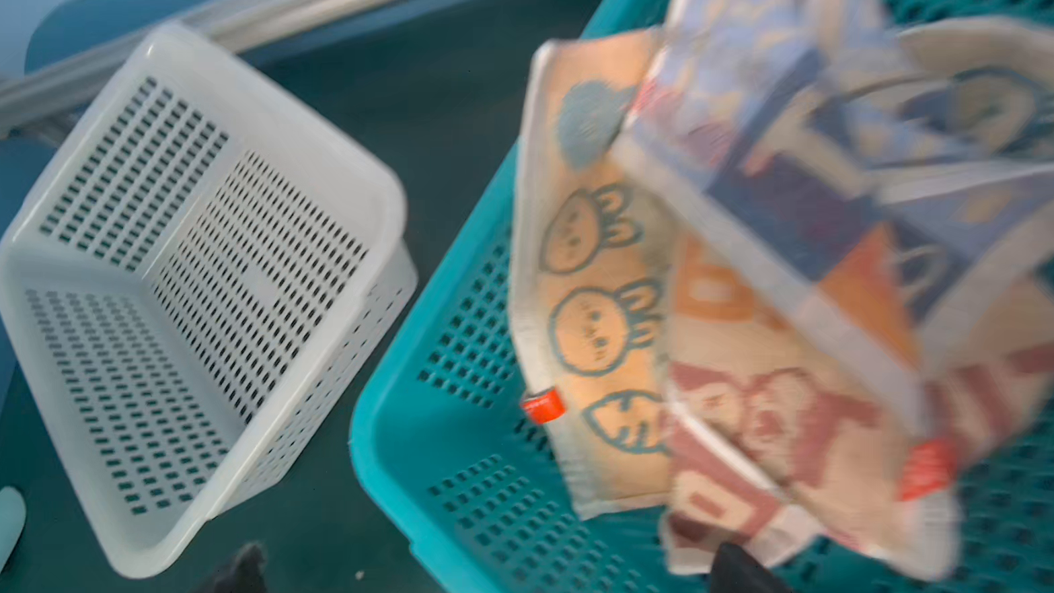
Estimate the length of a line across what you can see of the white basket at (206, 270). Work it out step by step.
Actual span ≈ 26.8 cm
Edges: (63, 464), (314, 112)
Span in the image = √((314 − 63)² + (464 − 112)²) = 432 px
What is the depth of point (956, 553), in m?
0.175
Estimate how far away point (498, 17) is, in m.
0.399
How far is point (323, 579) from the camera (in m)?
0.323
